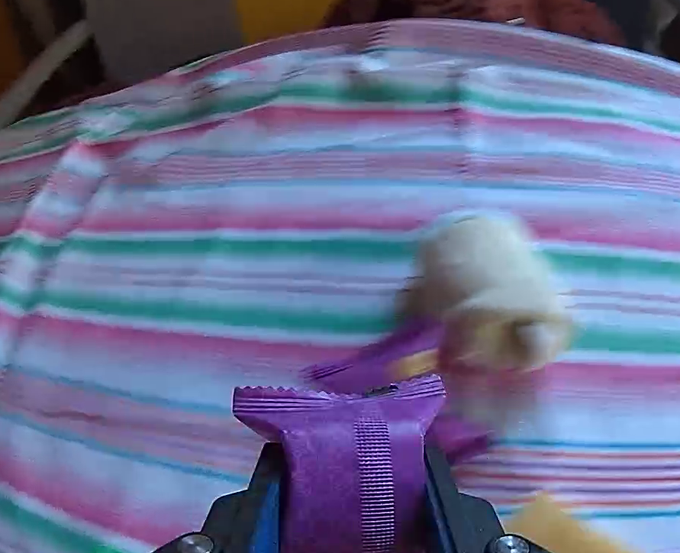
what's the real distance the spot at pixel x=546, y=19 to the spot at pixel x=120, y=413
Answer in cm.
61.7 centimeters.

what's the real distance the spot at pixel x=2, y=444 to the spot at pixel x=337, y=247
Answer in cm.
23.3 centimeters.

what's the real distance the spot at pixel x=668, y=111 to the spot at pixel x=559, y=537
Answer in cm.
32.2 centimeters.

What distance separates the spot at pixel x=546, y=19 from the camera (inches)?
19.5 inches.

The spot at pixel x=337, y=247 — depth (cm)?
25.5 centimeters.

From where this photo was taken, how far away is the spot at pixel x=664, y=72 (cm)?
30.3 centimeters.

